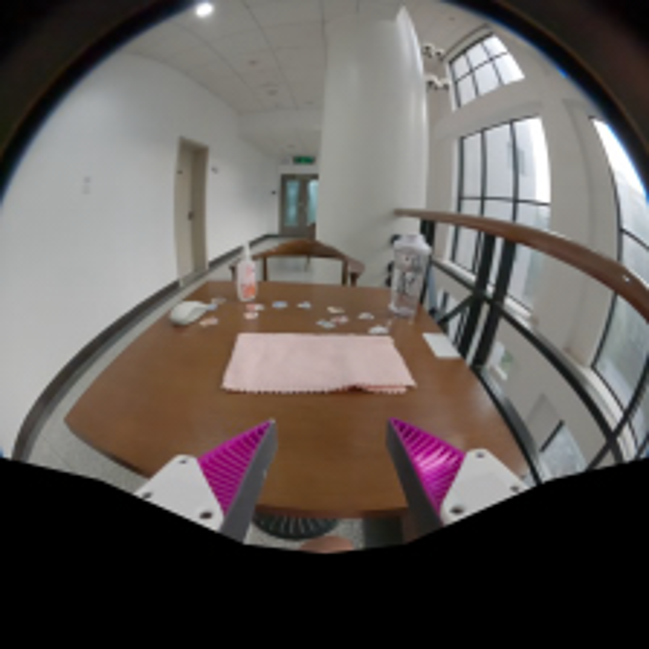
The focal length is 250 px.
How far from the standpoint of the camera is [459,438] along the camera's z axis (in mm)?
271

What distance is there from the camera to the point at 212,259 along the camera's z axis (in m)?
4.024

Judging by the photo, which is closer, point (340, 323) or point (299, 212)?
point (340, 323)

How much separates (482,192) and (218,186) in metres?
5.503

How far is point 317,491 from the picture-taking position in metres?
0.213

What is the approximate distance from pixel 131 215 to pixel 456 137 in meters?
6.691

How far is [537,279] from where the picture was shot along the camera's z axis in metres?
2.974

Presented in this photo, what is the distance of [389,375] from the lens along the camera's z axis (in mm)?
394

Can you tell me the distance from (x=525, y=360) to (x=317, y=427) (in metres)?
3.027

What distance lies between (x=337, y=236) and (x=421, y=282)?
1.260 m

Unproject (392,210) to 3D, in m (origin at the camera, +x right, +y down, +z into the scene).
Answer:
(0.446, -0.751, 1.517)

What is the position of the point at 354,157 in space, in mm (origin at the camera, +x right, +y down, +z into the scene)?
(201, -1114, 1431)

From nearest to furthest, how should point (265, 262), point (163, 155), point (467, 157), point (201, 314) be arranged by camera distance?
point (201, 314) → point (265, 262) → point (163, 155) → point (467, 157)

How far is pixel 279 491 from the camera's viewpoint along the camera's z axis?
0.209 meters

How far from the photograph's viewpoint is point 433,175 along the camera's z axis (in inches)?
204.48

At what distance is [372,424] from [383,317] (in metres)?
0.352

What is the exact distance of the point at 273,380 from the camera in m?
0.368

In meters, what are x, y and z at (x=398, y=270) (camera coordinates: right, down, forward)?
(0.173, -0.125, 0.572)

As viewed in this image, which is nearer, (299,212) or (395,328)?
(395,328)

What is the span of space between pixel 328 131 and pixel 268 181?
564.9cm

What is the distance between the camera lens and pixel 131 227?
1.807 m

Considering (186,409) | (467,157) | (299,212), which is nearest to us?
(186,409)
